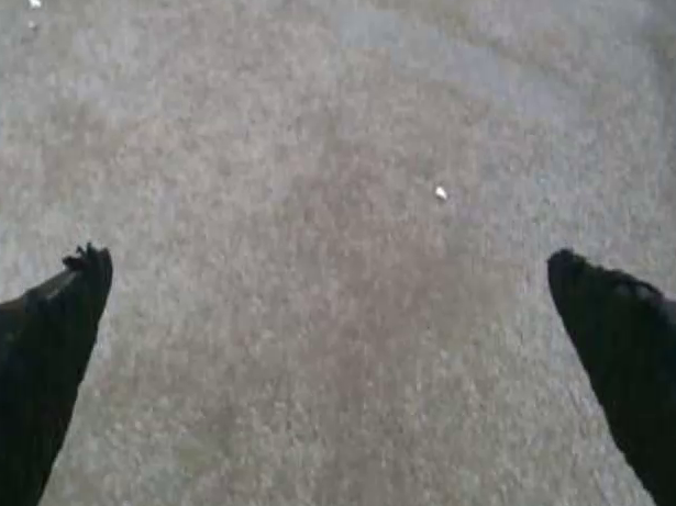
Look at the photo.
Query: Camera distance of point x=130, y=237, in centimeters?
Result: The camera is 24.5 cm from point x=130, y=237.
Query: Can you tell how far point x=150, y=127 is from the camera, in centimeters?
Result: 29.0 cm from the camera.
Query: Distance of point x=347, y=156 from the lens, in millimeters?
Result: Close to 303 mm.
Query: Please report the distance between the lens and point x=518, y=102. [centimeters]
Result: Depth: 36.0 cm.
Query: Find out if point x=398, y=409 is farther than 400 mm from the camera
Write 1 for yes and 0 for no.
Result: 0
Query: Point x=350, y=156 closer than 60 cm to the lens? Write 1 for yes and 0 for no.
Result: 1
